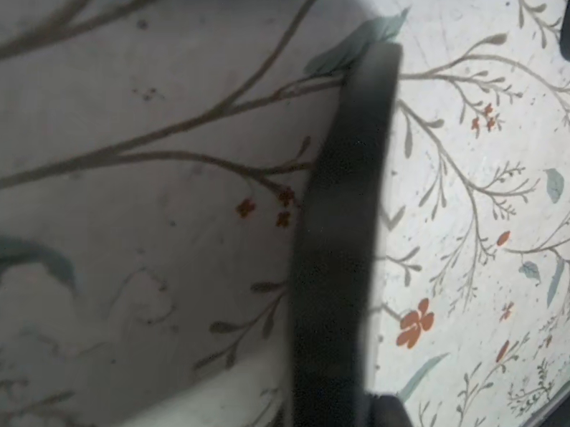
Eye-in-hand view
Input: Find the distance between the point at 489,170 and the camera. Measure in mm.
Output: 149
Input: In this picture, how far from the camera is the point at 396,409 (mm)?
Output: 90
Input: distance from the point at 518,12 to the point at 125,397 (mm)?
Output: 129
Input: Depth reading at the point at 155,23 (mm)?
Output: 73
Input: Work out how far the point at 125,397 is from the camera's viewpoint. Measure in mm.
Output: 101
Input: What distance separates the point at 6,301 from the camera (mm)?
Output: 80
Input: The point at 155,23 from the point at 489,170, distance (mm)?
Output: 115
